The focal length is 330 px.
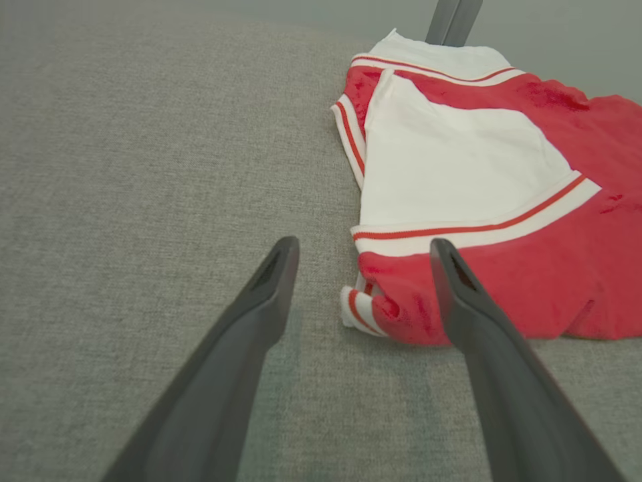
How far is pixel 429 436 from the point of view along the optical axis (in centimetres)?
11.9

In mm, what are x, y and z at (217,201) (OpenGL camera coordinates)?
(-50, 19, -164)

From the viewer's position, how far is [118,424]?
115mm

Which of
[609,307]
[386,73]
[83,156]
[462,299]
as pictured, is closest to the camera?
[462,299]

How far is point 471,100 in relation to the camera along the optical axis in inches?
9.04

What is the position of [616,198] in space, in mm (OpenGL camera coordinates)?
(185, 26, -181)

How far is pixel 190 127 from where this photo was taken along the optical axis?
0.19 meters

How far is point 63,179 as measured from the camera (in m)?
0.17

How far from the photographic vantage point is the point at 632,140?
0.23m

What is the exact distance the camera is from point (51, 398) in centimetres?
11.7

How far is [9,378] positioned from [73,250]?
0.05 m

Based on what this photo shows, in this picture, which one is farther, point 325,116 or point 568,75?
point 568,75

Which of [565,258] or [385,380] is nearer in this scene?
[385,380]

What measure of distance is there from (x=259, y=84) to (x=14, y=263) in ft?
0.54

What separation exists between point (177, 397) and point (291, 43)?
11.13 inches

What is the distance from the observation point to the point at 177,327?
0.13 m

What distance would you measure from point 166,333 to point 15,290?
6.3 cm

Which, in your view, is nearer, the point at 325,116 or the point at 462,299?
the point at 462,299

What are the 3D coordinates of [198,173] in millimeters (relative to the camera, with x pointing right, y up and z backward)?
(-63, 35, -173)

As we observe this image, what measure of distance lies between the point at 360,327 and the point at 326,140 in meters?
0.12

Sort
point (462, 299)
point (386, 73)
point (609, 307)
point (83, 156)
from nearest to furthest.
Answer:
point (462, 299), point (609, 307), point (83, 156), point (386, 73)

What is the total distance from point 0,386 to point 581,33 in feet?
2.70

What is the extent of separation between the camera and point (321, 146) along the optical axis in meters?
0.19
